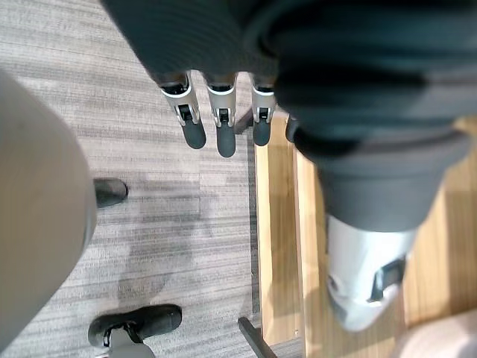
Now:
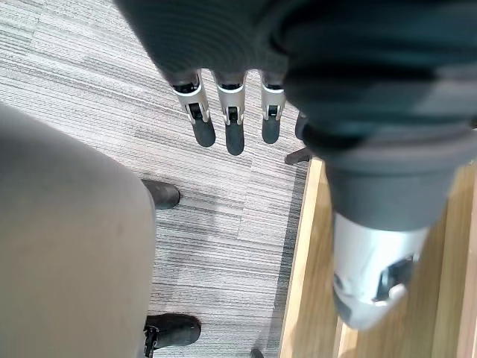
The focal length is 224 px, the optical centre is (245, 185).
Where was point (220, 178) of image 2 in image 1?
[168, 161]
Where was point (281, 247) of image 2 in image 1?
[247, 216]
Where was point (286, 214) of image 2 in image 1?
[246, 184]
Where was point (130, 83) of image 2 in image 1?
[38, 76]
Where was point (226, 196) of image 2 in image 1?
[178, 178]
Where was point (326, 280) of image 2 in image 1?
[292, 234]
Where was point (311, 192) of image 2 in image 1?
[262, 158]
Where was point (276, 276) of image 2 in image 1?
[248, 245]
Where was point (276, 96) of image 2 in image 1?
moved
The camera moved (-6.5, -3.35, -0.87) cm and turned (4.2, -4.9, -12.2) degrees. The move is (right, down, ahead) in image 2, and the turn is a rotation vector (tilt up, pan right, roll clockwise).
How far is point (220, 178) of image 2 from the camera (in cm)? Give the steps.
Same point in image 1: (168, 161)
Lens distortion: small
Without the rotation = (168, 161) rotated by (-4.2, 4.9, 12.2) degrees = (194, 165)
Parallax in x = 194 − 220 = -26 px
Pixels from centre = 194 − 245 = -51 px
Depth = (focal length × move right − pixels from centre × move ahead) / parallax = (224 × (-6.5) − (-51) × (-0.87)) / (-26) = (-1456 − 44.37) / (-26) = -1500.37 / (-26) = 57.7 cm
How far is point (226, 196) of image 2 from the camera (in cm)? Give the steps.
Same point in image 1: (178, 178)
Lens distortion: small
Without the rotation = (178, 178) rotated by (-4.2, 4.9, 12.2) degrees = (200, 183)
Parallax in x = 200 − 226 = -26 px
Pixels from centre = 200 − 245 = -45 px
Depth = (focal length × move right − pixels from centre × move ahead) / parallax = (224 × (-6.5) − (-45) × (-0.87)) / (-26) = (-1456 − 39.15) / (-26) = -1495.15 / (-26) = 57.5 cm
